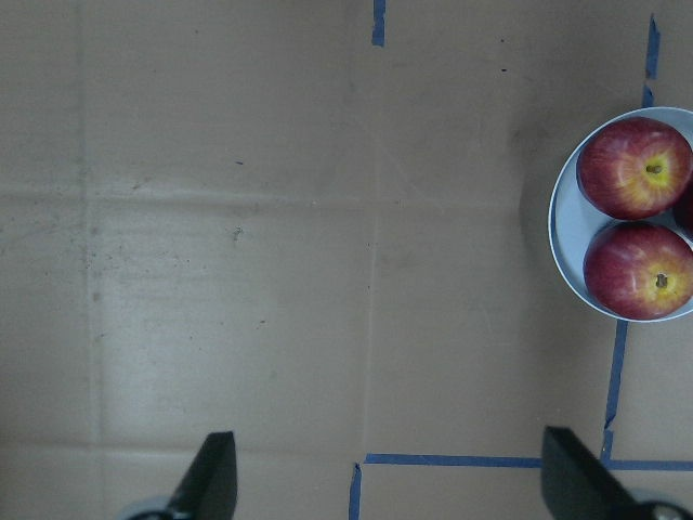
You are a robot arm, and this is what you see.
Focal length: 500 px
The lateral shift required before the jaws line up with the apple near [636, 163] is 19.6 cm to the right.
The approach depth from the fingertips to the apple near [636, 163] is about 22.1 cm.
In my own camera frame, to point at the apple near [636, 163] I have to go up.
